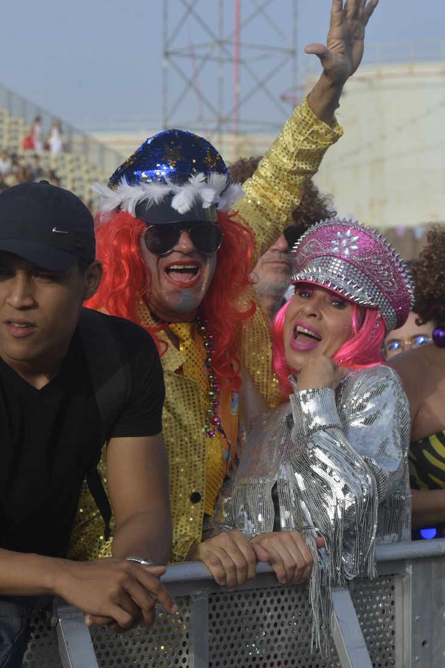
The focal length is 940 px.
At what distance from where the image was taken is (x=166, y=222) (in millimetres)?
2739

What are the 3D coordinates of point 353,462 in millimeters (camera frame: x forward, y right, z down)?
(2415, 335, 328)

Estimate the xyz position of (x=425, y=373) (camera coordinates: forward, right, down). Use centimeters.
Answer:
(336, 72, 14)

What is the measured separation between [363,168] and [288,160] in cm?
2978

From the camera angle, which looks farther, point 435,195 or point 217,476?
point 435,195

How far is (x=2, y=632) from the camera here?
72.2 inches

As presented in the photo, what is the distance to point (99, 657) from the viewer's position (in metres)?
2.01

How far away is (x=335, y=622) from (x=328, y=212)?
2.54 metres

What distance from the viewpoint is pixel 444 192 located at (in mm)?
31753

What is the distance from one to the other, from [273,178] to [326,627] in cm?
170

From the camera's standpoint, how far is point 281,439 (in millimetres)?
2781

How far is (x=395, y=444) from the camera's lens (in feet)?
8.34

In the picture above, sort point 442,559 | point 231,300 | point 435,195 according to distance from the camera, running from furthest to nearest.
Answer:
1. point 435,195
2. point 231,300
3. point 442,559

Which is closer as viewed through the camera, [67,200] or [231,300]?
[67,200]

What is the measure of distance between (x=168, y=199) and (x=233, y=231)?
295 millimetres

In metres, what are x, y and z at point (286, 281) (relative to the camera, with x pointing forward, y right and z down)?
(4.15, 0.28, -0.23)

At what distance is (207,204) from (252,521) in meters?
0.93

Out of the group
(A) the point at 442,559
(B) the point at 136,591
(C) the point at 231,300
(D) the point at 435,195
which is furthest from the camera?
(D) the point at 435,195

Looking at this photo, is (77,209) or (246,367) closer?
(77,209)

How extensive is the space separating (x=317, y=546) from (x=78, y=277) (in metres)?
0.88

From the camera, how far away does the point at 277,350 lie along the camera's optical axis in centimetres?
314

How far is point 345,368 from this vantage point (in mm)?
2808

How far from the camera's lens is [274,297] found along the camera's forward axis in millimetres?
4120
